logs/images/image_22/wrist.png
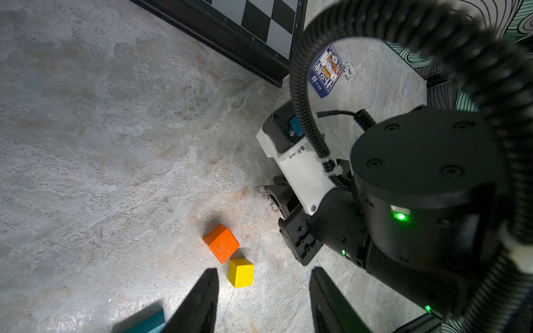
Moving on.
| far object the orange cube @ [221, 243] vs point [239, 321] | Point [239, 321] |
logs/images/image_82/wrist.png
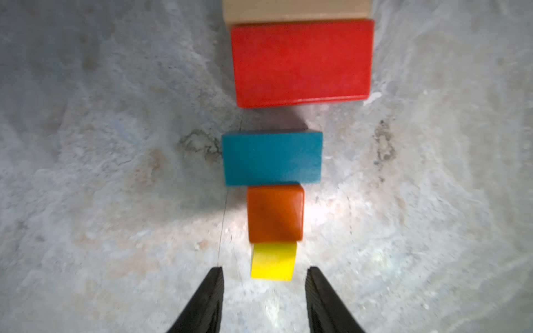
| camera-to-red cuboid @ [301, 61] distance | 3.1 inches |
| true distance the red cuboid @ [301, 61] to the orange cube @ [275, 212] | 2.6 inches |
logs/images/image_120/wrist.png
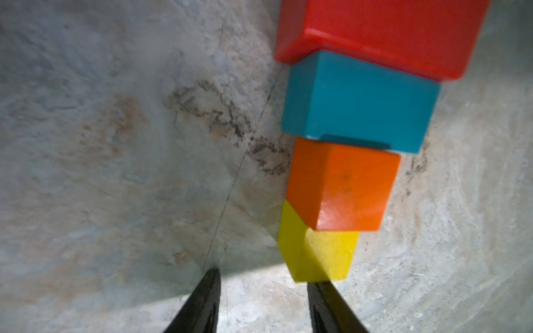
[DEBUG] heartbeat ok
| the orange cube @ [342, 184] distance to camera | 2.5 inches |
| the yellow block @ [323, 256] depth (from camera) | 3.0 inches |
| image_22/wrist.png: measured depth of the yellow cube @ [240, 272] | 9.2 inches |
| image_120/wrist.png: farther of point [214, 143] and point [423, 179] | Point [423, 179] |
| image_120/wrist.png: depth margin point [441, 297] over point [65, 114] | 3.3 inches |
